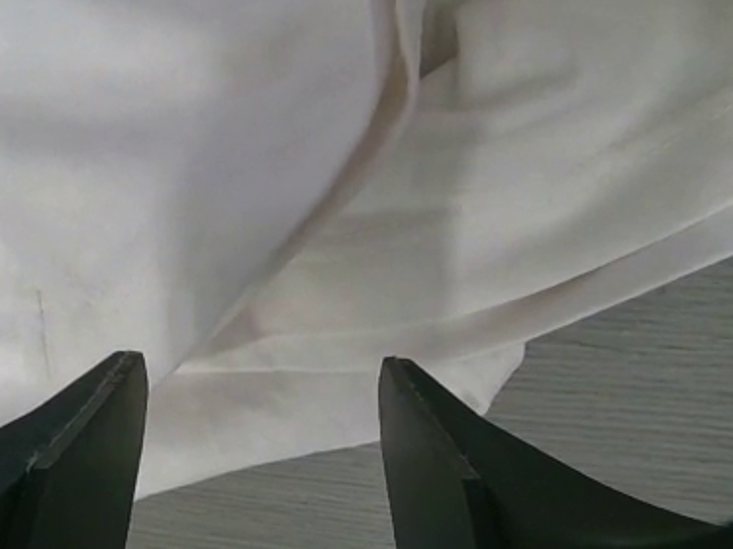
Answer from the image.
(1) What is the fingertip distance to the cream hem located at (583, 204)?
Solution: It's 3.7 inches.
